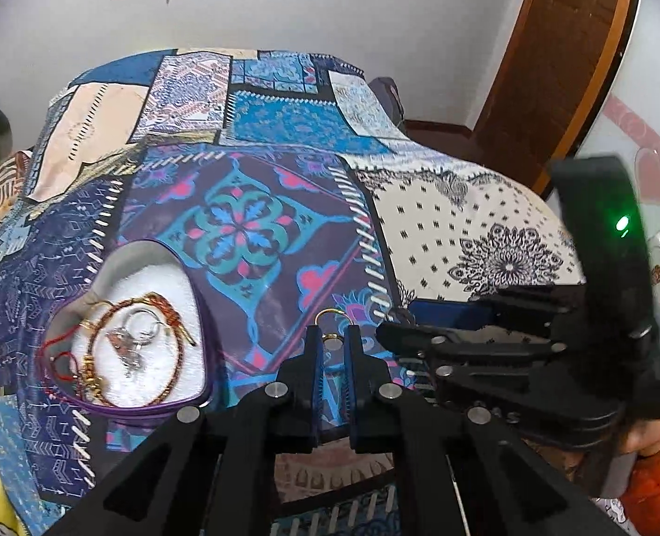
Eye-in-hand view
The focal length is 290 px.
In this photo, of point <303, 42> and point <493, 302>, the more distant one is point <303, 42>.
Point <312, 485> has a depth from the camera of 10.9 cm.
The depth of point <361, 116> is 53.2 cm.
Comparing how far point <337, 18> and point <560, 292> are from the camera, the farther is point <337, 18>.
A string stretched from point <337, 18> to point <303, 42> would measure 21.3 cm.
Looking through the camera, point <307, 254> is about 19.1 cm away.
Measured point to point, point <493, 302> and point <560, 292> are 5.0 cm apart.
